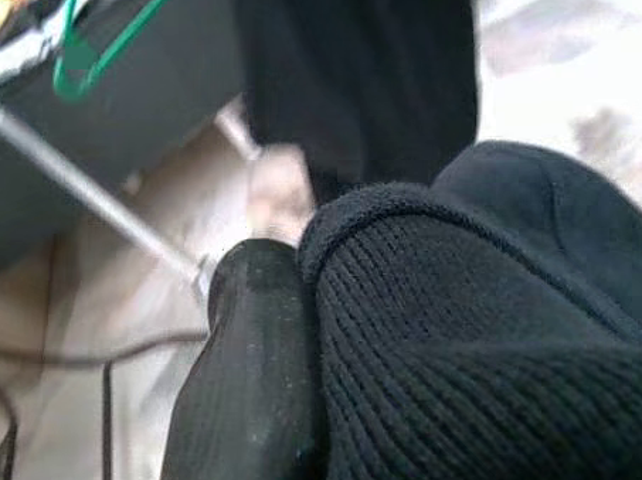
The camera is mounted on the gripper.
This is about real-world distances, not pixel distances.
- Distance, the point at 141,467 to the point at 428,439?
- 113.8 cm
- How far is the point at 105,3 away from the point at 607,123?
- 96.8 cm
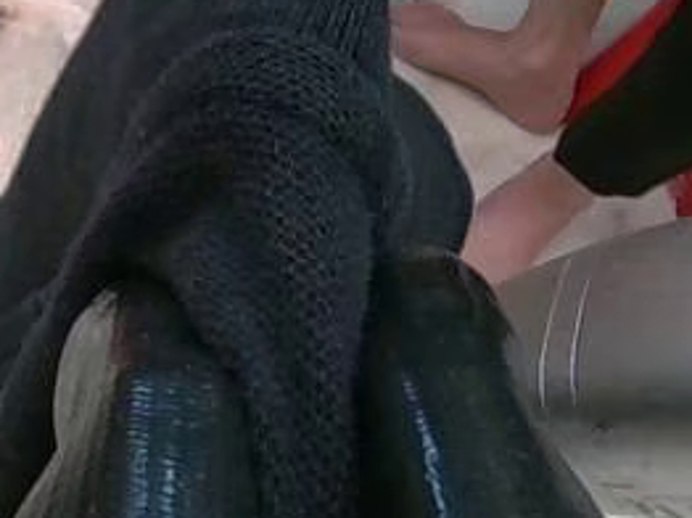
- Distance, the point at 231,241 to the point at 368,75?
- 2.6 cm
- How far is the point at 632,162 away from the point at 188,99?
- 82.6 cm
